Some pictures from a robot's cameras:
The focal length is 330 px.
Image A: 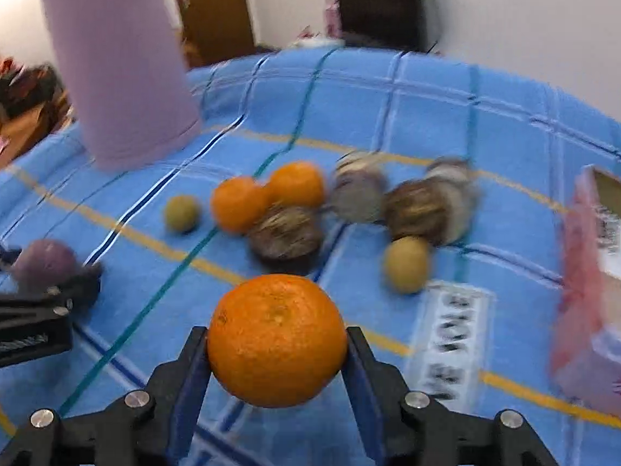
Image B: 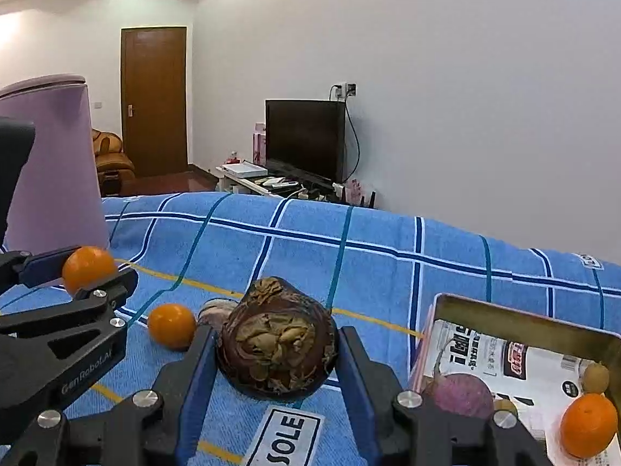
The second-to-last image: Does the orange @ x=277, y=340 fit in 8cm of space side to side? Yes
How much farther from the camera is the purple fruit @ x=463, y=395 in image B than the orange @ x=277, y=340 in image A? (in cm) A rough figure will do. 5cm
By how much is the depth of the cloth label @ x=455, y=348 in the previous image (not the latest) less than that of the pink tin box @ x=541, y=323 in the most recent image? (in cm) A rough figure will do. 7cm
